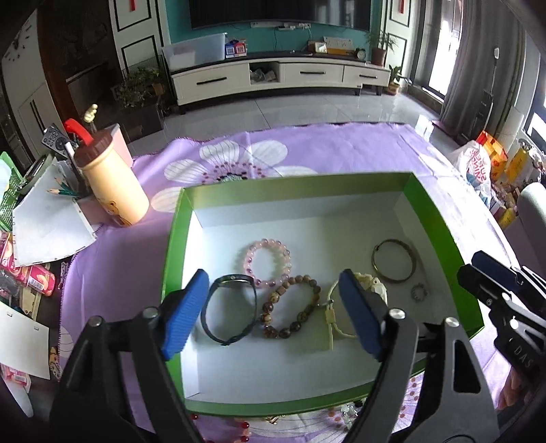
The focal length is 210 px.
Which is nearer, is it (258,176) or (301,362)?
(301,362)

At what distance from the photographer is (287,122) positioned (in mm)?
1330

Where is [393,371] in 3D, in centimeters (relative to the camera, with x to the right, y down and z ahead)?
(3.6, 4.6, 4.2)

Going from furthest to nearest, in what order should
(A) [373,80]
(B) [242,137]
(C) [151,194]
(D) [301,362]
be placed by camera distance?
1. (A) [373,80]
2. (B) [242,137]
3. (C) [151,194]
4. (D) [301,362]

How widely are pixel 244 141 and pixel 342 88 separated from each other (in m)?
1.851

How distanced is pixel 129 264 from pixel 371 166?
0.410m

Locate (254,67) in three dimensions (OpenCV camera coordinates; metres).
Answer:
(-0.156, -1.224, 1.414)

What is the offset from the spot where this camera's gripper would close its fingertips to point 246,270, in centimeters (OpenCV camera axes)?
(-2.9, 2.5, 9.1)

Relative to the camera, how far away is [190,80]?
126.2cm

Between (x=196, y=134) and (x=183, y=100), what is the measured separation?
1.396ft

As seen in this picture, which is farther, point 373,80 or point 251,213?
point 373,80

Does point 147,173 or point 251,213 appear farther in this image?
point 147,173

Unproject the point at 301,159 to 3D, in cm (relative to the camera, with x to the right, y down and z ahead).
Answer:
(4.8, -9.6, 34.7)

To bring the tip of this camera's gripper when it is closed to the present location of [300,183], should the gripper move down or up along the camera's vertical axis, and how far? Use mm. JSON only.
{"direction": "up", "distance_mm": 69}

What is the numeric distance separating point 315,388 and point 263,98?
1.854 meters

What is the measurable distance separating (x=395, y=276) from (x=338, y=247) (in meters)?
0.081

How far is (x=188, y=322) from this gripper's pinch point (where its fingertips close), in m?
0.064

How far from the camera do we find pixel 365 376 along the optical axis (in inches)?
5.74

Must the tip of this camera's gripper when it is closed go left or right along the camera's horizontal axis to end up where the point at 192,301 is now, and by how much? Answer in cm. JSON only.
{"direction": "left", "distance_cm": 3.8}

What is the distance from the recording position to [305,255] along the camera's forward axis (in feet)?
0.770

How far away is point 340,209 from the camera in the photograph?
25.7 centimetres

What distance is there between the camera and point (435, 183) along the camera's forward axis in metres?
0.312

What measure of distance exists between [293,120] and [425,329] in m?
1.476

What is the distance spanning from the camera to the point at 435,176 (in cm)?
32.5

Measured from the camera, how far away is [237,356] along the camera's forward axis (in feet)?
0.547

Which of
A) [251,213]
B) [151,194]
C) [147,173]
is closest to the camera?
[251,213]

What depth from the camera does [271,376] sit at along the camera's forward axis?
154 millimetres
